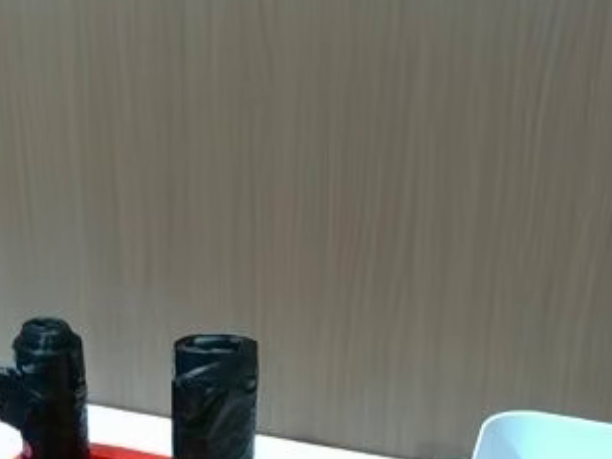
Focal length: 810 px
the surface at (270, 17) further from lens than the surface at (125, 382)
no
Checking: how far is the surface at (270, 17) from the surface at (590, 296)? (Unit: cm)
roughly 28.9 cm
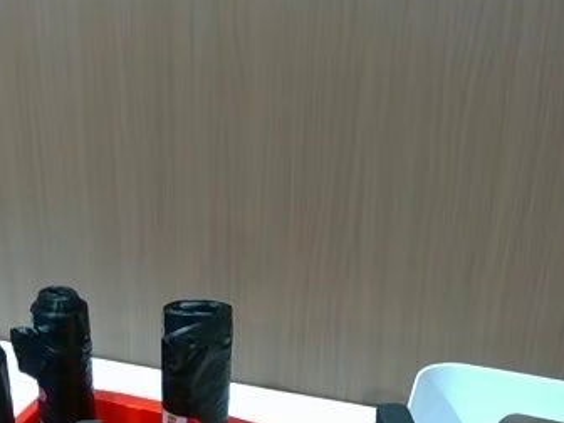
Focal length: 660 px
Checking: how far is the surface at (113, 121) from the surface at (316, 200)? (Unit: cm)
roughly 20.0 cm
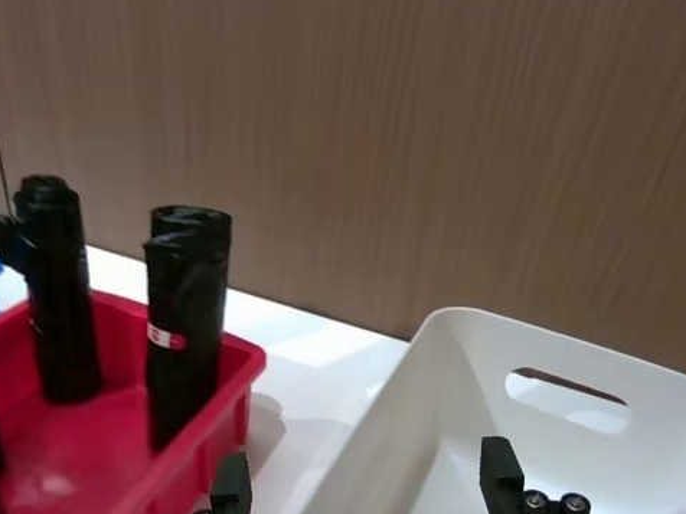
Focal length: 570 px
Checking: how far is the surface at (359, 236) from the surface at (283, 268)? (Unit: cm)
roughly 8.9 cm
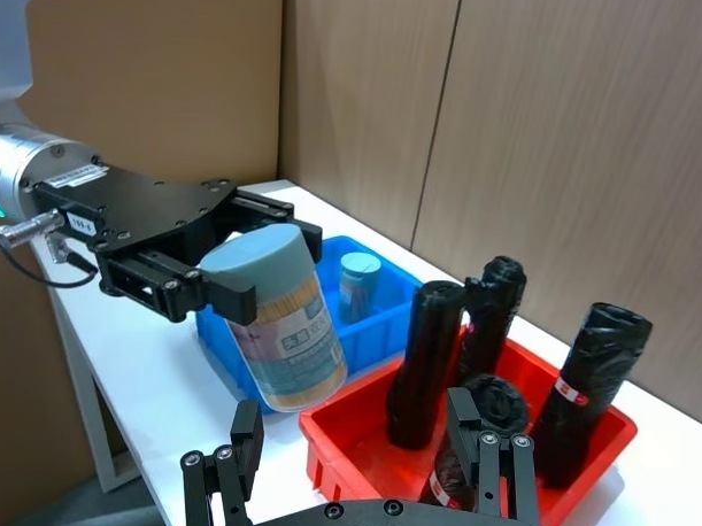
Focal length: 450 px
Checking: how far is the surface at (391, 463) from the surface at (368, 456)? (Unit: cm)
roughly 2.1 cm
